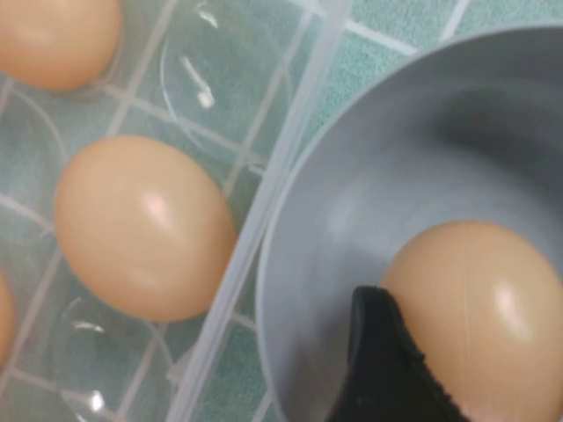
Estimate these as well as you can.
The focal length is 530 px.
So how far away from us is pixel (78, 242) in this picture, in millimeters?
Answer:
133 millimeters
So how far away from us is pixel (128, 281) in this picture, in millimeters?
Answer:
133 millimeters
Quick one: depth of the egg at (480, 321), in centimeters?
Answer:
10.3 centimeters
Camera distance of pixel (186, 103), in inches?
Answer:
6.6 inches
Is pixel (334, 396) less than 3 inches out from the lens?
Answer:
No
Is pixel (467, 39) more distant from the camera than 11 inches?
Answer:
No
